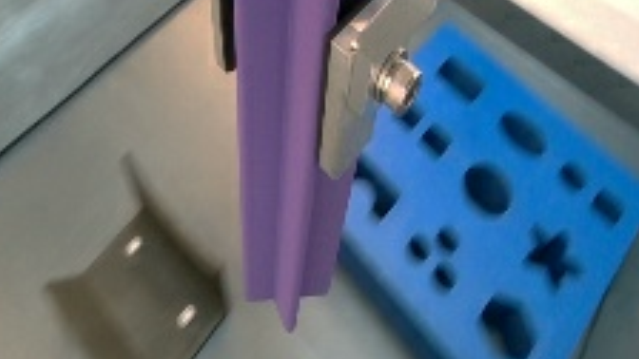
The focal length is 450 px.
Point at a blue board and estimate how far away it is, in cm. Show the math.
Position in the image: (486, 226)
Opposite edges: (399, 325), (571, 127)
Apparent size = √((571 − 399)² + (325 − 127)²) = 262 px
Real size ≈ 22.9 cm
Depth = focal length × real size ÷ apparent size = 450 × 22.9 ÷ 262 = 39.3 cm
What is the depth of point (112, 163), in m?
0.473
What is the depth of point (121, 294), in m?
0.407
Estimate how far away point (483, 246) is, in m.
0.377
